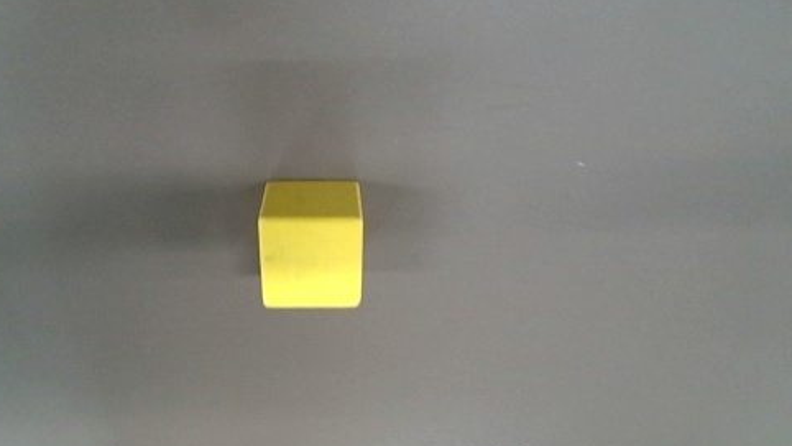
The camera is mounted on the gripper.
- need width of the block seen at (x=311, y=244)
I need it in inches. Answer in a sentence.
- The true width of the block seen at (x=311, y=244) is 1.9 in.
